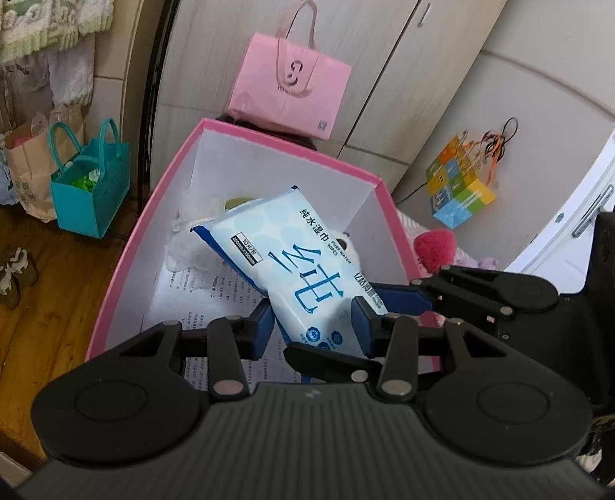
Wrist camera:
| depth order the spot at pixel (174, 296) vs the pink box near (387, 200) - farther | pink box near (387, 200) |
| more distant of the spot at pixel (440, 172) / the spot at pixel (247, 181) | spot at pixel (440, 172) |
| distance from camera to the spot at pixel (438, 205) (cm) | 85.6 |
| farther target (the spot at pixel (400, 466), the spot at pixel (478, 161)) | spot at pixel (478, 161) |
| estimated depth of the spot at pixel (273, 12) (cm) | 65.1 |
